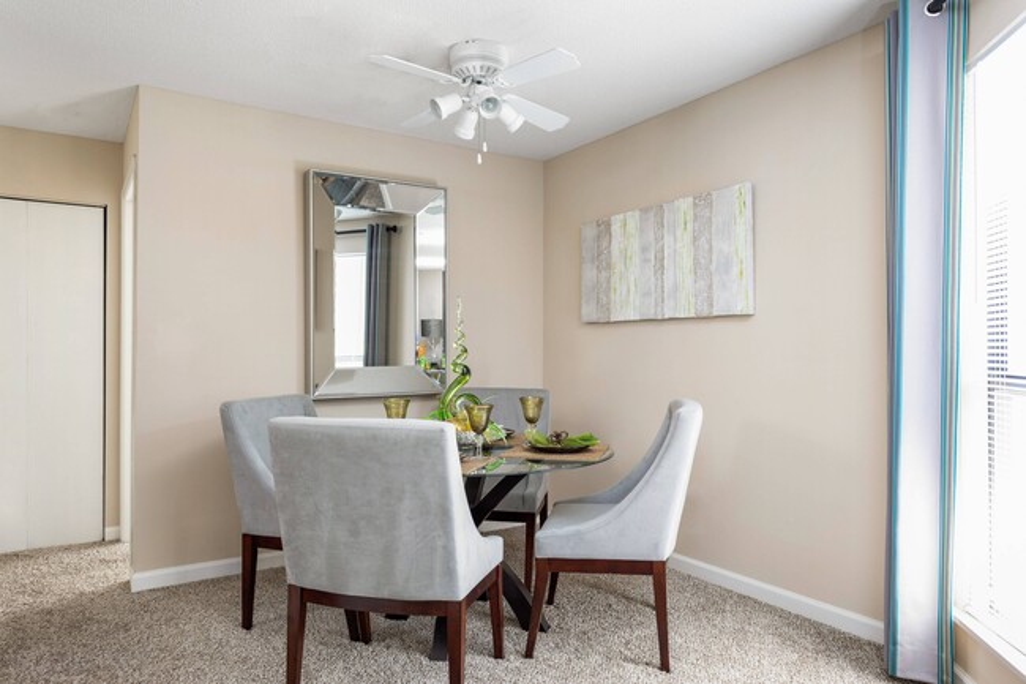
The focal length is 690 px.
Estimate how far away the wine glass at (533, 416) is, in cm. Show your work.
Edge pixels: (531, 395), (531, 432)
Physical size ≈ 16.4 cm
Apparent size = 432 − 395 = 37 px
Distance = focal length × physical size ÷ apparent size = 690 × 16.4 ÷ 37 = 305.8 cm
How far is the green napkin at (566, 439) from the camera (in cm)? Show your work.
Edge pixels: (526, 438), (599, 441)
Physical size ≈ 29.3 cm
Apparent size = √((599 − 526)² + (441 − 438)²) = 73 px
Distance = focal length × physical size ÷ apparent size = 690 × 29.3 ÷ 73 = 276.9 cm
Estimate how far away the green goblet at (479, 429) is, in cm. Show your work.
Edge pixels: (473, 404), (482, 452)
Physical size ≈ 19.0 cm
Apparent size = √((482 − 473)² + (452 − 404)²) = 49 px
Distance = focal length × physical size ÷ apparent size = 690 × 19.0 ÷ 49 = 267.6 cm
